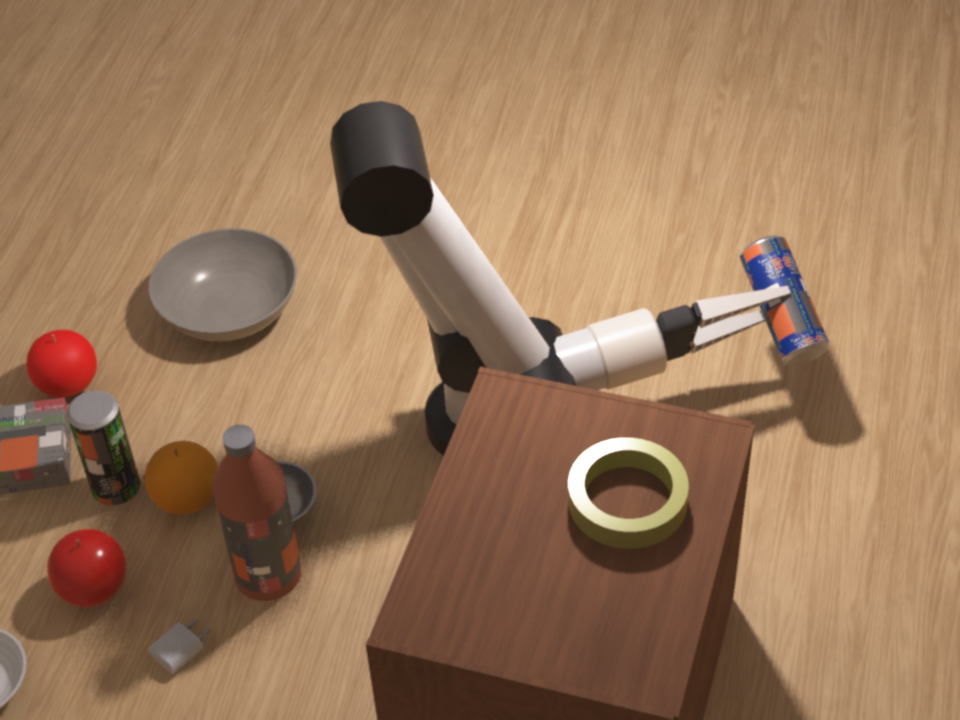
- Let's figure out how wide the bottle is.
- Close to 0.07m.
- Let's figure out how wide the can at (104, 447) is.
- Close to 0.05m.
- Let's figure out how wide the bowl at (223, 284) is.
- Close to 0.17m.
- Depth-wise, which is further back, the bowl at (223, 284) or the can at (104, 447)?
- The bowl sits farther back.
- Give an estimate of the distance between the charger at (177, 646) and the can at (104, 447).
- roughly 0.23m
